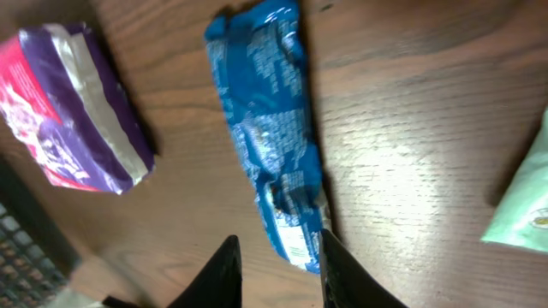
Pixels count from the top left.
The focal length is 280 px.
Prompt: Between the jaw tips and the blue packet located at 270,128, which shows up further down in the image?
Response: In the image, the jaw tips appear further down.

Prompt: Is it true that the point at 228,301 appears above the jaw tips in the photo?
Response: No.

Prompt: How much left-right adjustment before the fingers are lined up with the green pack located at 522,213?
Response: 12.4 centimetres right or so.

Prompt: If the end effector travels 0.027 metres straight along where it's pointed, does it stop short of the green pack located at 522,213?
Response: Yes

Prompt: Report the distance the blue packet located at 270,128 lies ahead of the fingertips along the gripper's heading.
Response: 7.6 centimetres or so.

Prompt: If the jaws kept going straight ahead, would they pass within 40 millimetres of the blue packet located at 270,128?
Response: Yes

